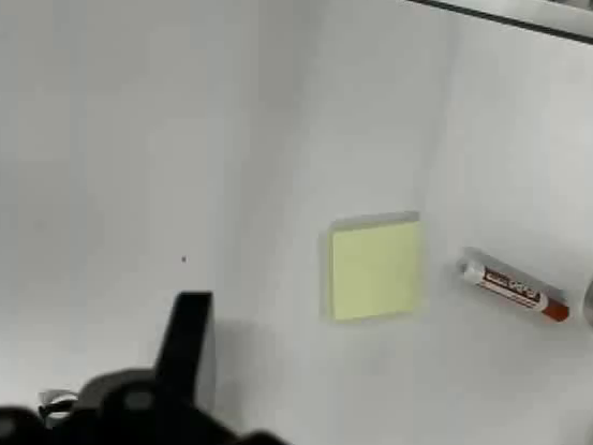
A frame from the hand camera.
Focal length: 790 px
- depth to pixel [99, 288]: 603 millimeters.
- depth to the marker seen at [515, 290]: 692 millimeters.
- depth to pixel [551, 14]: 658 millimeters.
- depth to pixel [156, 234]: 603 millimeters.
